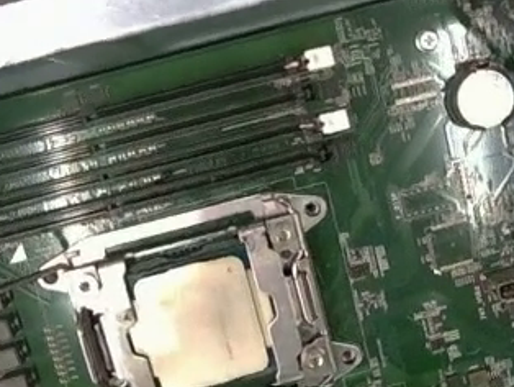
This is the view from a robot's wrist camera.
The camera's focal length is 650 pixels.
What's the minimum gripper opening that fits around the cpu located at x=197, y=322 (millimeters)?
45

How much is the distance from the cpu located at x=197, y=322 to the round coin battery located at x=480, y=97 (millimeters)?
125

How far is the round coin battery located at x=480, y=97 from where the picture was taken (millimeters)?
224

